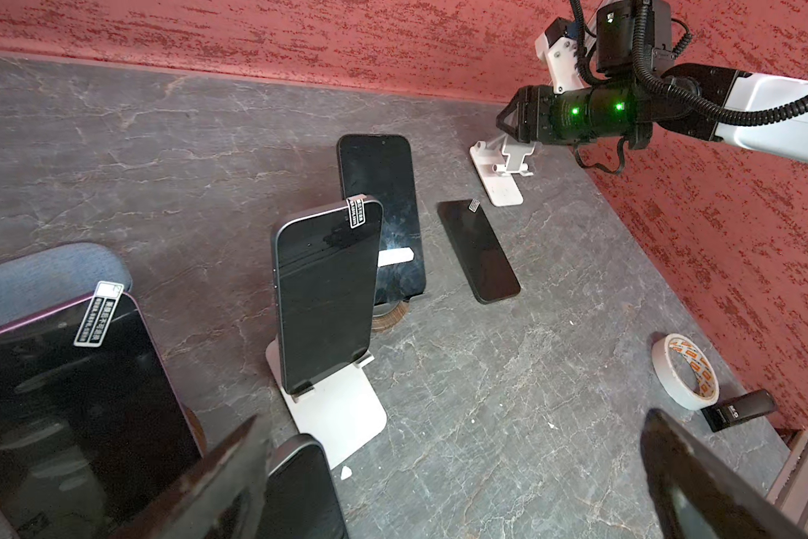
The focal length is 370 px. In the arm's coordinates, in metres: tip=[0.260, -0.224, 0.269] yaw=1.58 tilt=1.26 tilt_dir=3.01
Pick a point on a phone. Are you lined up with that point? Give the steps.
Phone: pixel (301, 499)
Spot straight below the gripper: (343, 514)
Offset right in the image ≈ -0.022 m
Offset up in the image ≈ 0.001 m
Image right, in the arm's axes = (cos(yaw), sin(yaw)) = (cos(1.58), sin(1.58)) = (-0.009, 1.000)
Image up, in the arm's axes = (-sin(yaw), cos(yaw)) = (-1.000, -0.009)
Move = offset right × image right + offset up × image up = -0.022 × (-0.009, 1.000) + 0.001 × (-1.000, -0.009) = (-0.001, -0.022) m
New position = tip + move = (0.260, -0.224) + (-0.001, -0.022) = (0.259, -0.246) m
Length of the move = √((-0.001)² + (-0.022)²) = 0.022 m
Lined up (within 0.02 m)? 0.022 ≥ 0.02, so no
